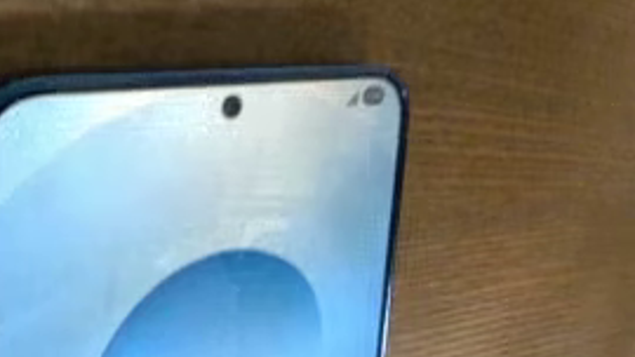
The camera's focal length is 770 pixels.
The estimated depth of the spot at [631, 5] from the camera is 0.20 meters.
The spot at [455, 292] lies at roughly 0.18 meters from the camera.
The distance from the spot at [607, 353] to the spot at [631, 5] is 0.10 meters.
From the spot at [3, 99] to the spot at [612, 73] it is 0.16 meters.
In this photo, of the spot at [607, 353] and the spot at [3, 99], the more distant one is the spot at [607, 353].
